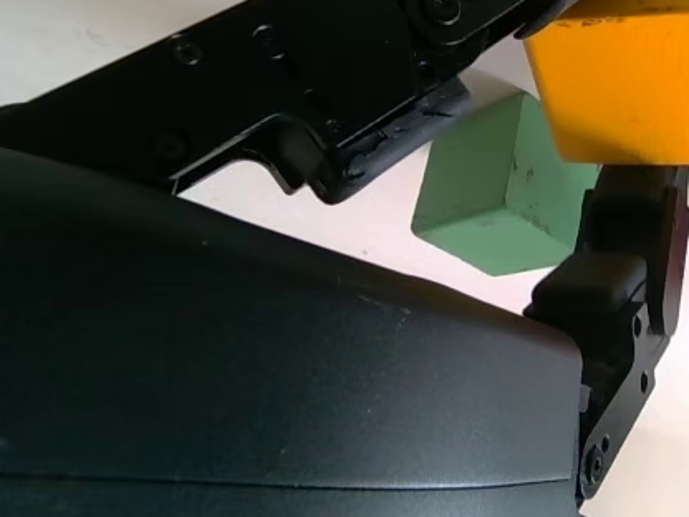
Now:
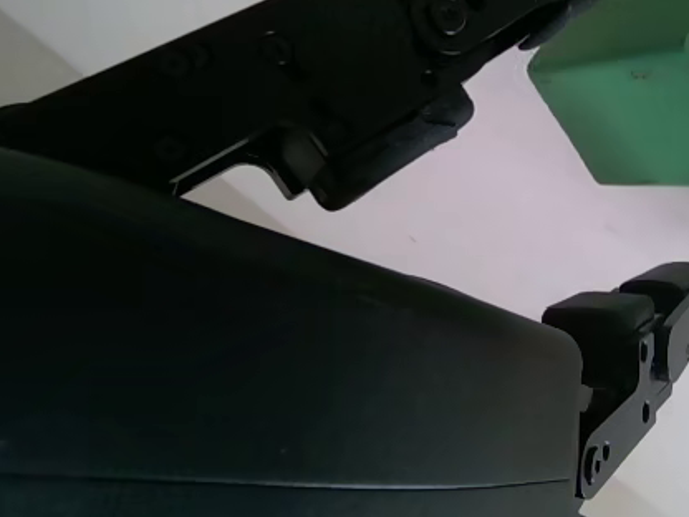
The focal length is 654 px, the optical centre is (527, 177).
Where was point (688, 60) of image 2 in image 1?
[513, 210]
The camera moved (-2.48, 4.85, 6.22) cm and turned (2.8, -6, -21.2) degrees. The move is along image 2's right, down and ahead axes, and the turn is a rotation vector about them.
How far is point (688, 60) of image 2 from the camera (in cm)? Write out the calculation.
In image 1: (513, 210)
Lens distortion: small
Corrected for the turn = (513, 210) rotated by (-2.8, 6, 21.2) degrees = (563, 247)
Shift in y = 247 - 60 = 187 px
Pixels from centre = 247 - 177 = 70 px
Depth = (focal length * move down - pixels from centre * move ahead) / shift = (654 * 4.85 - 70 * 6.22) / 187 = (3171.9 - 435.4) / 187 = 2736.5 / 187 = 14.6 cm
